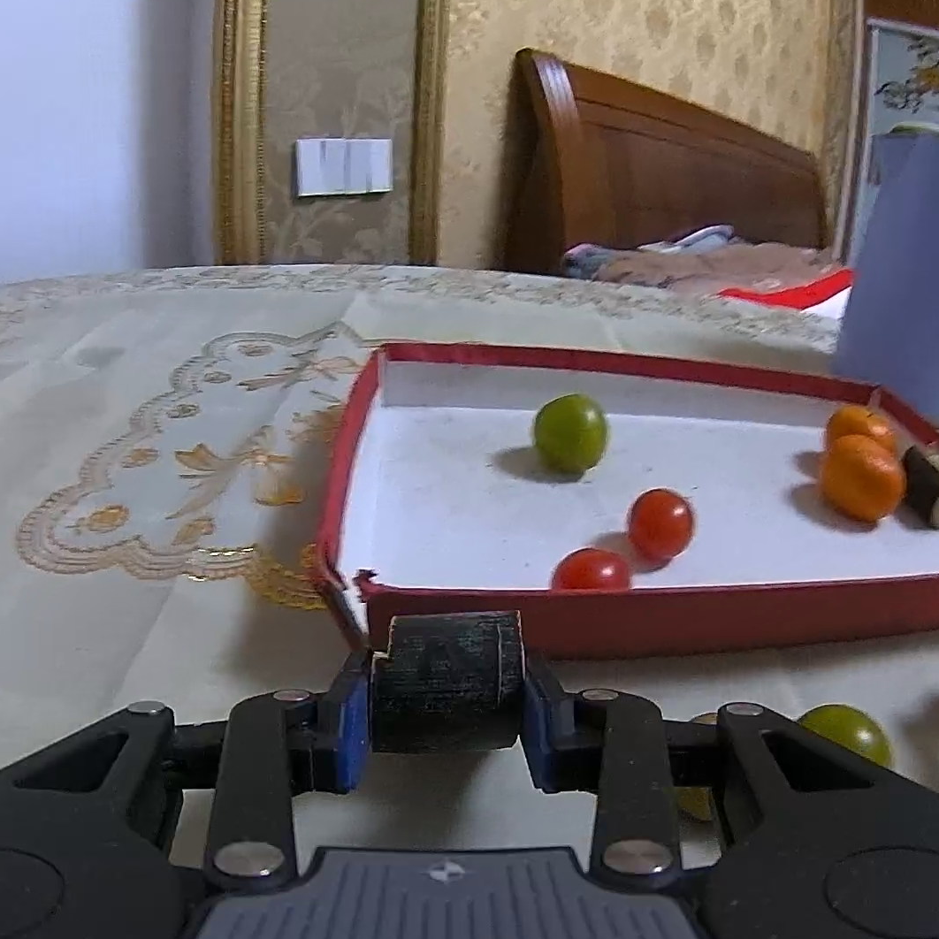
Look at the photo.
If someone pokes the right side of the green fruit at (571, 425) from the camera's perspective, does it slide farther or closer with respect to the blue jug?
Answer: farther
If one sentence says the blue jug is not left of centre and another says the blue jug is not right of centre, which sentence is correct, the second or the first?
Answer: the first
